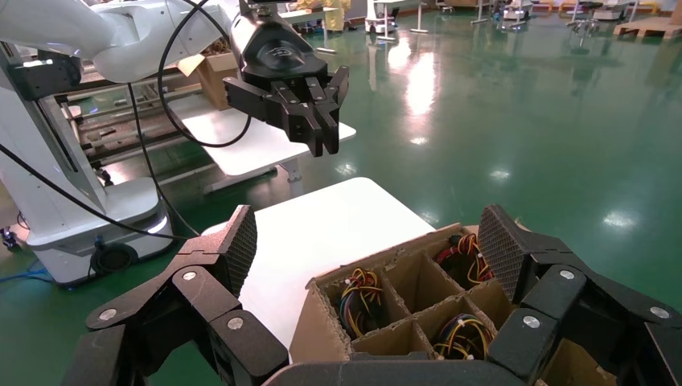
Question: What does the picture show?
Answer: A black gripper is over a divided cardboard box holding bundles of coloured wires, with a white table, another robot arm and a shiny workshop floor beyond.

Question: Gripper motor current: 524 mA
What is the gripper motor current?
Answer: The gripper motor current is 524 mA.

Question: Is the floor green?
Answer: Yes, it's green.

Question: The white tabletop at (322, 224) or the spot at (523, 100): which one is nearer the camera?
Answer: In the depth comparison of the white tabletop at (322, 224) and the spot at (523, 100), the closer one is the white tabletop at (322, 224).

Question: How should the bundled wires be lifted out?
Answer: Gently, without snagging or pulling loose strands.

